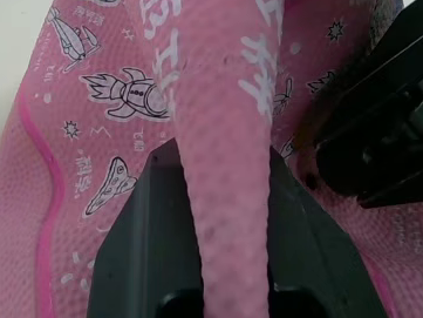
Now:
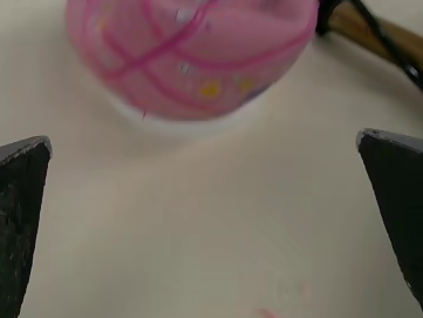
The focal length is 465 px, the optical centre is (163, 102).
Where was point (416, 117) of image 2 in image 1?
out of view
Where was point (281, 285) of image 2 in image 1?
out of view
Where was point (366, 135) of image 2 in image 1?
on the gripper
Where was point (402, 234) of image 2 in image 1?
on the gripper
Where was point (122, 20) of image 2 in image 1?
out of view
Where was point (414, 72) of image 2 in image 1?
out of view
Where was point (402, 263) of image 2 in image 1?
on the gripper
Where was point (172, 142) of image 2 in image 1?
out of view
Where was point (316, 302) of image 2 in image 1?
out of view
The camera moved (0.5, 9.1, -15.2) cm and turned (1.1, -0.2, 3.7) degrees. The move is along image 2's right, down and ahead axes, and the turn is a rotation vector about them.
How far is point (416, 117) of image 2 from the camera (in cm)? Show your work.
In image 1: out of view, so can't triangulate
Depth by eye ≈ 30.9 cm
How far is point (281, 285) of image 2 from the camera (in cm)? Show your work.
In image 1: out of view, so can't triangulate
Depth by eye ≈ 21.5 cm
